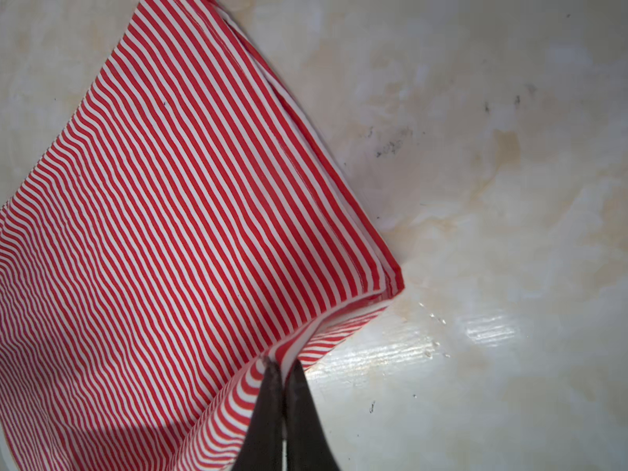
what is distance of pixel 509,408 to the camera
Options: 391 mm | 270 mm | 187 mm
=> 187 mm
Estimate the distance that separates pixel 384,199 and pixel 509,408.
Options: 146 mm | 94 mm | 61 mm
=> 146 mm
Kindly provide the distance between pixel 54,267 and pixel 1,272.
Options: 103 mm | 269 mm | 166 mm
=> 103 mm
